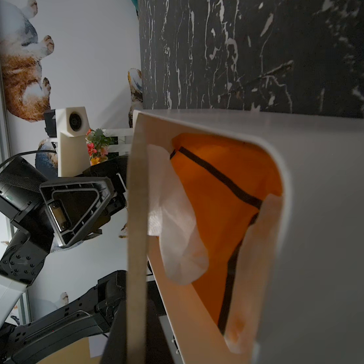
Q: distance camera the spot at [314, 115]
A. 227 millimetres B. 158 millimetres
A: B
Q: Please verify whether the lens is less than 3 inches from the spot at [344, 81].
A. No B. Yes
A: A
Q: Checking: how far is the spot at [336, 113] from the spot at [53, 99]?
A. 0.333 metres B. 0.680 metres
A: B
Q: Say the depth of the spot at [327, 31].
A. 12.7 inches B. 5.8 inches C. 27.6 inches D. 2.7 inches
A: B
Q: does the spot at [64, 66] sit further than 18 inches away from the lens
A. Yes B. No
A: A
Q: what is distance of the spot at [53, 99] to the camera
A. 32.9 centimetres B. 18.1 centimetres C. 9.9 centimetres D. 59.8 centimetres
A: D
